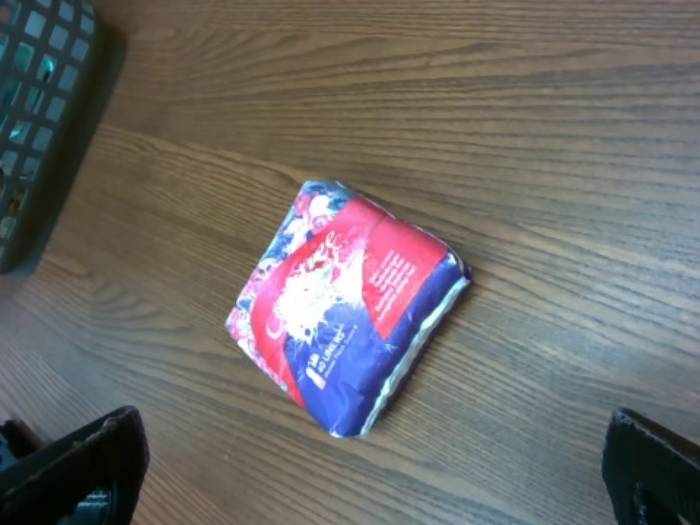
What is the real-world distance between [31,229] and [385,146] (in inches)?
18.41

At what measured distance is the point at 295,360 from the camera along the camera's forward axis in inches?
11.85

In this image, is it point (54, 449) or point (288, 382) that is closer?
point (54, 449)

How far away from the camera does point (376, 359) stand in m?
0.277

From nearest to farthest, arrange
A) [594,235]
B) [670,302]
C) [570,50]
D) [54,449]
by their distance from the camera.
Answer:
[54,449]
[670,302]
[594,235]
[570,50]

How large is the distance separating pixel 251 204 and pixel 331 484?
238 mm

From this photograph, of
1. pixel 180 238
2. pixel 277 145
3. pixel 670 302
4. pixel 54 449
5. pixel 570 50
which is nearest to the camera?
pixel 54 449

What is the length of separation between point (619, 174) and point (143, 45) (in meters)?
0.530

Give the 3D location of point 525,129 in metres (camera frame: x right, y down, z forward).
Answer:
(0.115, -0.087, 0.303)

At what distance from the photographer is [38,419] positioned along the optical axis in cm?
54.7

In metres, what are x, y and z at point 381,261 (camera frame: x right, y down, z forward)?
(0.019, 0.000, 0.280)

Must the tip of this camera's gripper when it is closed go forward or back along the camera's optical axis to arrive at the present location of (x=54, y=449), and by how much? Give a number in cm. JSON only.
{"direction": "back", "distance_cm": 1.9}

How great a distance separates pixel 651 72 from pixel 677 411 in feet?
0.635

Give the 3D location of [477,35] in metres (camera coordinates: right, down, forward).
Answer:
(0.092, -0.162, 0.333)

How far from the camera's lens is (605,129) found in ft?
0.910

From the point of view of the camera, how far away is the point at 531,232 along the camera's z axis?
11.48 inches

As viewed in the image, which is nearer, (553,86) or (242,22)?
(553,86)

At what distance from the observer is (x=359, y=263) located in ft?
0.936

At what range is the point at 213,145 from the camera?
463 mm

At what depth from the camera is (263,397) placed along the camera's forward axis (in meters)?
0.383

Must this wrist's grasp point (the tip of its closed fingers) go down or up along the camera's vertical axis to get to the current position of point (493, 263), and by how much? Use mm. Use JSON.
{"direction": "up", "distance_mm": 34}

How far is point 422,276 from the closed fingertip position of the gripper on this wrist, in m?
0.180

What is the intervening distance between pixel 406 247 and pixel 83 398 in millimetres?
419

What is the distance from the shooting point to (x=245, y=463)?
1.254 feet

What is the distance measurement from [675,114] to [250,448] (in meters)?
0.375

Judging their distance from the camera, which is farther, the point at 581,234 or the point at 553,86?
the point at 553,86

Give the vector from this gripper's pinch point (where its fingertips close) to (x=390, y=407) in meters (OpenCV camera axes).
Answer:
(0.024, 0.065, 0.229)
